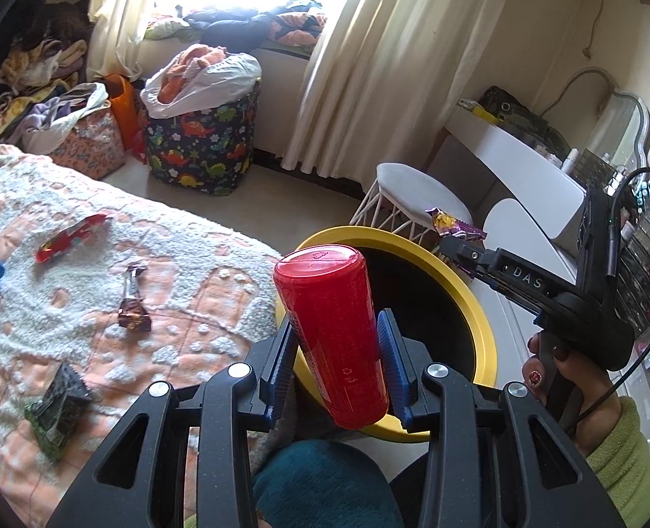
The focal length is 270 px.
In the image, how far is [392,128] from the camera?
112.6cm

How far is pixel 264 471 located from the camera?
0.175m

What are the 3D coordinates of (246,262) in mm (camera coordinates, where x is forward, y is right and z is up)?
(297, -88, 1)

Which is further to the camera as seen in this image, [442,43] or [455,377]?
[442,43]

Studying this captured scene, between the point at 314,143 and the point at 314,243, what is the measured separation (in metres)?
1.025

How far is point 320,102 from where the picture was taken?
3.445 feet

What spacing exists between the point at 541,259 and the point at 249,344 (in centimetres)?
60.8

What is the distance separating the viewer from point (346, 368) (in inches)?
4.01

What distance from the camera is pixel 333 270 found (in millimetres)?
92

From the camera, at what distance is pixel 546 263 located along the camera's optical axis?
451mm

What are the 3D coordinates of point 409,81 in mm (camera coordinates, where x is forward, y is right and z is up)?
(963, 366, 805)

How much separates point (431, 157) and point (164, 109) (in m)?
1.235

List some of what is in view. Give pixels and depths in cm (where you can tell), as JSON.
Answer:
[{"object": "dinosaur-print laundry bag", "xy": [203, 142], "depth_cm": 91.8}, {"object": "dark green packet", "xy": [59, 405]}, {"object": "red wrapper", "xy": [70, 237]}, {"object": "green sleeve", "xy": [610, 443]}, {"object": "upright red canister", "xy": [336, 332], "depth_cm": 9.7}, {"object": "brown wrapper", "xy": [132, 306], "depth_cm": 18.9}]

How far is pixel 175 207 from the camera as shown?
3.353ft

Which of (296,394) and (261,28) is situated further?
(261,28)

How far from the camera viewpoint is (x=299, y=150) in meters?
1.196

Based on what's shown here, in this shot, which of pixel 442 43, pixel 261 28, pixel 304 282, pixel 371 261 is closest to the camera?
pixel 304 282

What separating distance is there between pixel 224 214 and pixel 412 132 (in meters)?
0.920
